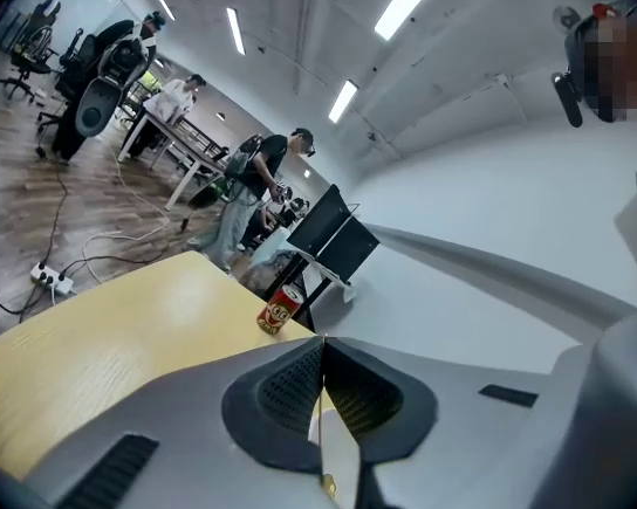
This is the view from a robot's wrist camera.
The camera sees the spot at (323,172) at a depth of 4.361 meters.
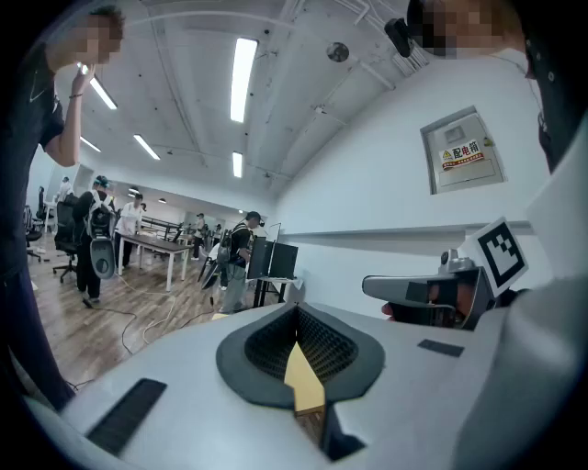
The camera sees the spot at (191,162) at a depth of 4.057 meters.
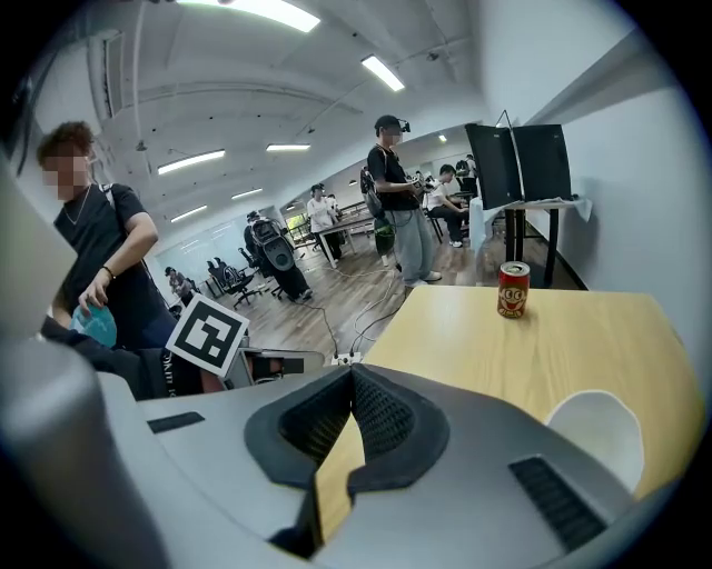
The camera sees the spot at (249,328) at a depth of 2.169 meters.
